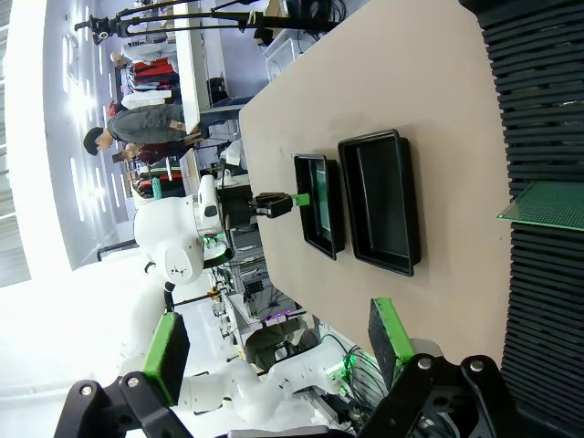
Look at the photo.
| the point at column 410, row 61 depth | 35.0 cm. |
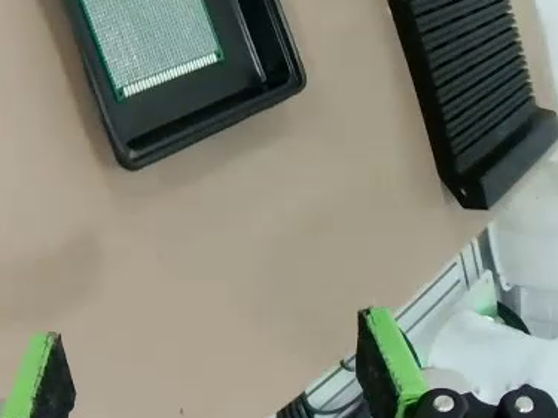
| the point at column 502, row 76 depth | 50.6 cm. |
